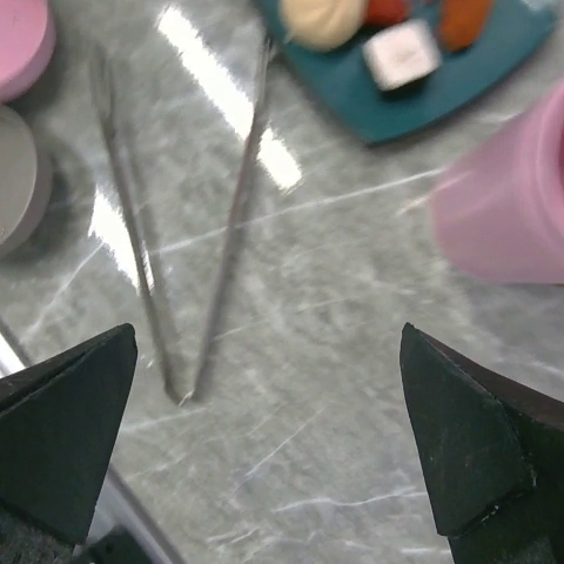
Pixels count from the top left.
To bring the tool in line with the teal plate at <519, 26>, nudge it right.
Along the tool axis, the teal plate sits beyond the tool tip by 27.3 cm.
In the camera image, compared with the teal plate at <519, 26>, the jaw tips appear lower.
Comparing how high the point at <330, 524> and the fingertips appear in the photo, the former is lower.
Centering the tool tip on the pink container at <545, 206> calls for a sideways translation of 11.8 cm right.
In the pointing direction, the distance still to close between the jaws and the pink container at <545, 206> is 6.9 cm.
